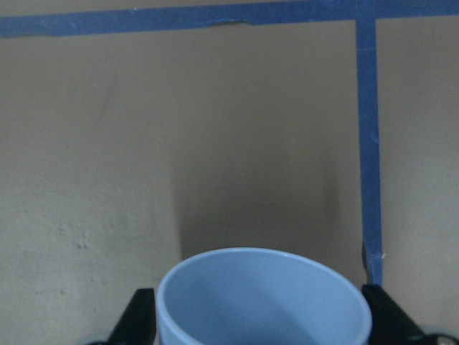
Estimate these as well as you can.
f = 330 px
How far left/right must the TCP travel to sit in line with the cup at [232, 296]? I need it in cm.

1.1 centimeters to the left.

